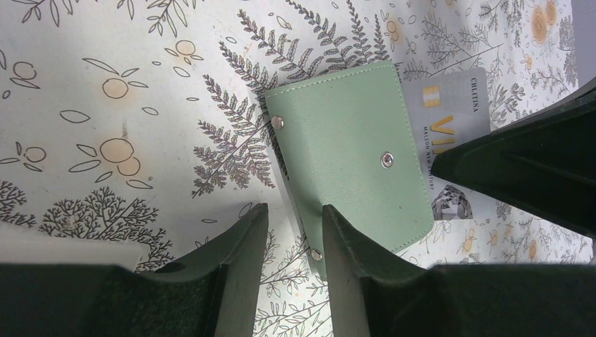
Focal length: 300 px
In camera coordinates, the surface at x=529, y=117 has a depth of 6 in.
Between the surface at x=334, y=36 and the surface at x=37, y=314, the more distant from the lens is the surface at x=334, y=36.
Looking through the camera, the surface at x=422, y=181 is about 7 in away.
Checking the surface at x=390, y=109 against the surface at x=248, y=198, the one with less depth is the surface at x=248, y=198.
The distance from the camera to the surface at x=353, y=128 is 6 in.
